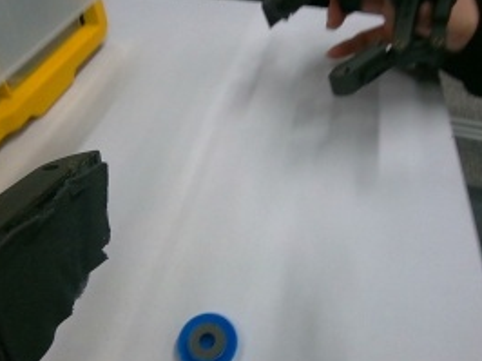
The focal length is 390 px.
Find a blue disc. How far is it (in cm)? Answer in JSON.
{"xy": [207, 341], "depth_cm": 19.2}
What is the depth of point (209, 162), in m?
0.287
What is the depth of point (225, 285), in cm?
21.8
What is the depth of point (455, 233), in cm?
25.1
